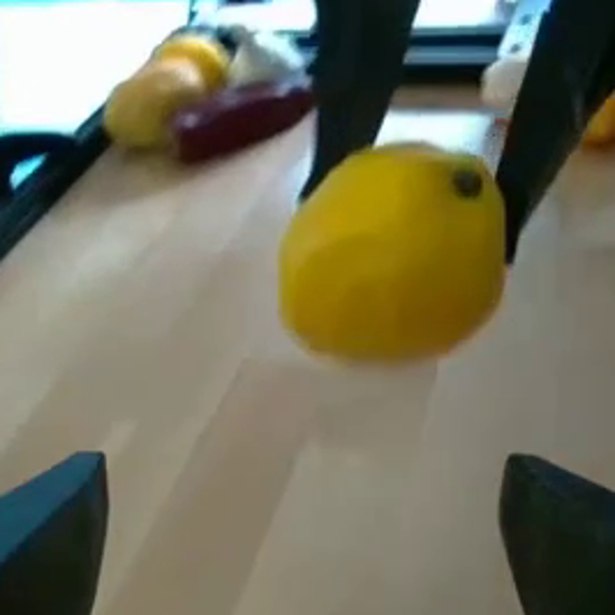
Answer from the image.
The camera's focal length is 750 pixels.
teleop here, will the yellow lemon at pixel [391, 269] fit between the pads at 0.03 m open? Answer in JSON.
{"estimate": false}
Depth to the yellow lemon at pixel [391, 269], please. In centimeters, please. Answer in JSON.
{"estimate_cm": 14.7}
